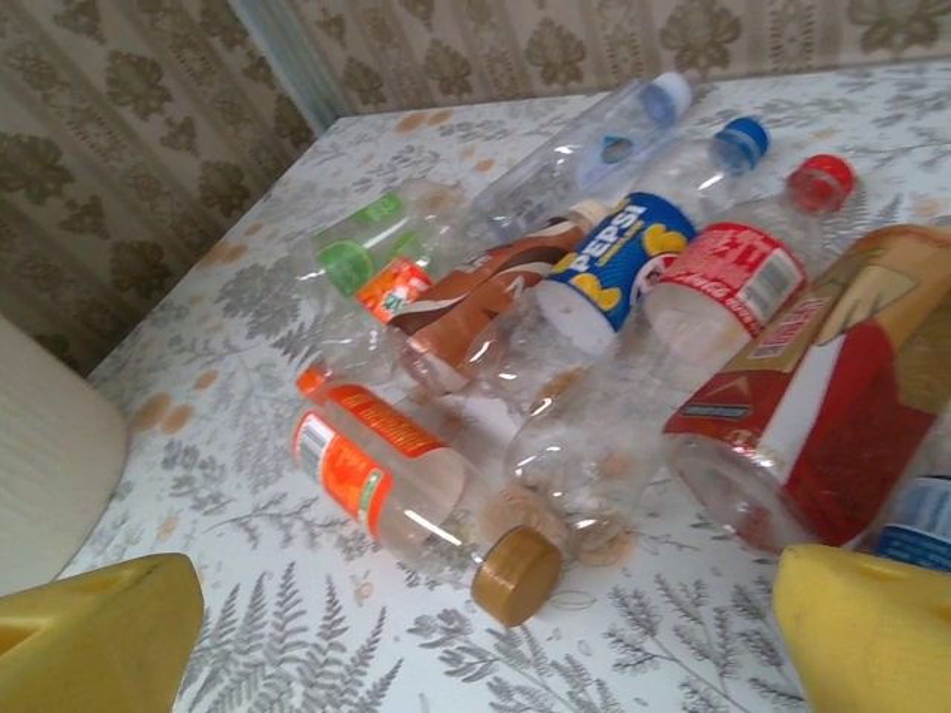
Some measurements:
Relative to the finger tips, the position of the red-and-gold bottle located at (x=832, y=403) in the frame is higher.
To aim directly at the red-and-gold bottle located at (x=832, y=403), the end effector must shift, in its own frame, down.
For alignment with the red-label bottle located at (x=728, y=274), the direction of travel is right.
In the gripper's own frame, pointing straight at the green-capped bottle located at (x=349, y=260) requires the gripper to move down.
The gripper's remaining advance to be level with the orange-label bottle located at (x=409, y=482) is 5.9 inches.
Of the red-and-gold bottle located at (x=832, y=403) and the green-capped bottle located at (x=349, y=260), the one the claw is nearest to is the red-and-gold bottle.
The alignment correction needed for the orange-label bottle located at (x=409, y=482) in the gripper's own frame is 1.3 inches left and 3.7 inches down.
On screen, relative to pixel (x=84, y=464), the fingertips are lower.
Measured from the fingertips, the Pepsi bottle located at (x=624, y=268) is 9.2 inches away.
